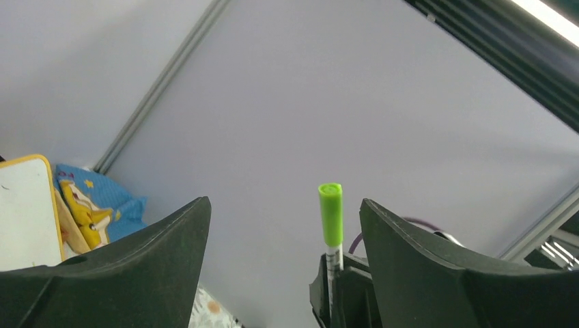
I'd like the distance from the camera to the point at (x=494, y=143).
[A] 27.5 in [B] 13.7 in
[A]
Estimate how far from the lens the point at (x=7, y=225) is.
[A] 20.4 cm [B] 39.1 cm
[B]
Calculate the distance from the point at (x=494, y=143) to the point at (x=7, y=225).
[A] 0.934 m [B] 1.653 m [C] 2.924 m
[A]
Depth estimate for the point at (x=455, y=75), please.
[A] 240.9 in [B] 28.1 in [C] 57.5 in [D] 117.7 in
[B]
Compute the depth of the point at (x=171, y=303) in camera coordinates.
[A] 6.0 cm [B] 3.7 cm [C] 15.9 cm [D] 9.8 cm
[D]
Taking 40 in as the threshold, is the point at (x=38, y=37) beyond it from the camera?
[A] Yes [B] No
[B]
